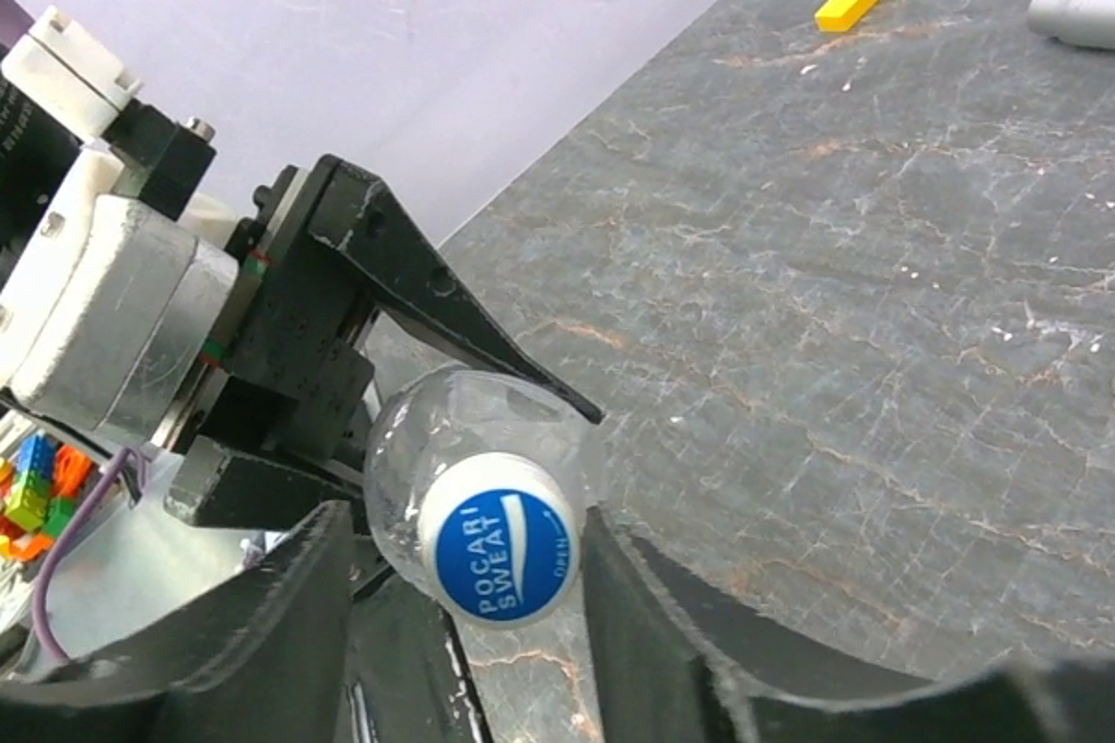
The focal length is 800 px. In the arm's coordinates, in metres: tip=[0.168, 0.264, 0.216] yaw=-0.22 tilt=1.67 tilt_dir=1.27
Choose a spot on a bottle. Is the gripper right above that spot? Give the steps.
Bottle: at (488, 454)
Spot straight below the gripper: (467, 515)
Error right in the image ≈ 0.004 m
Error up in the image ≈ 0.014 m
Image right, in the arm's axes = (cos(yaw), sin(yaw)) = (cos(-0.22), sin(-0.22)) = (0.976, -0.218)
Image up, in the arm's axes = (-sin(yaw), cos(yaw)) = (0.218, 0.976)
Move = error right · image right + error up · image up = 0.004 · (0.976, -0.218) + 0.014 · (0.218, 0.976) = (0.007, 0.013) m
New position = tip + move = (0.168, 0.264) + (0.007, 0.013) = (0.175, 0.277) m
Distance to move = √(0.007² + 0.013²) = 0.015 m
Lined up (within 0.02 m)? 0.015 < 0.02, so yes
